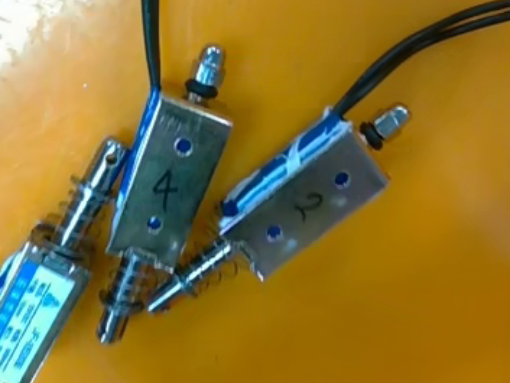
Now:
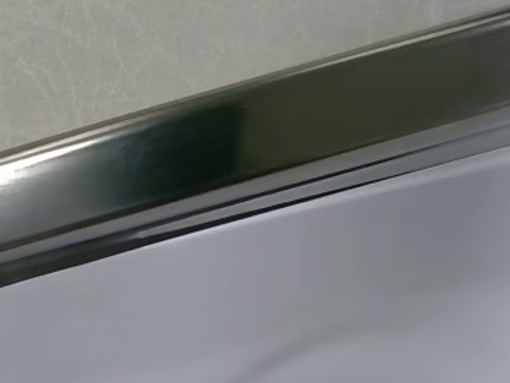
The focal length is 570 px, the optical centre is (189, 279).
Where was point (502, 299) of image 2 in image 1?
out of view
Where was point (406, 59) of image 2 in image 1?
out of view
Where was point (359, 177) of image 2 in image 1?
out of view
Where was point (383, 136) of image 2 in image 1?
out of view
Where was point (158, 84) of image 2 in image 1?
out of view
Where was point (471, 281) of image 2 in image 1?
out of view
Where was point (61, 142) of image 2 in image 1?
out of view
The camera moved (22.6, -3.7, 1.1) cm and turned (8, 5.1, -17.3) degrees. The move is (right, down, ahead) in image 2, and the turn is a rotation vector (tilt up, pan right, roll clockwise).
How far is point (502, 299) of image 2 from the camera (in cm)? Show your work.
In image 1: out of view, so can't triangulate
Depth ≈ 11.2 cm
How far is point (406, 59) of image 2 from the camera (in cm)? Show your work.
In image 1: out of view, so can't triangulate
Depth ≈ 7.0 cm
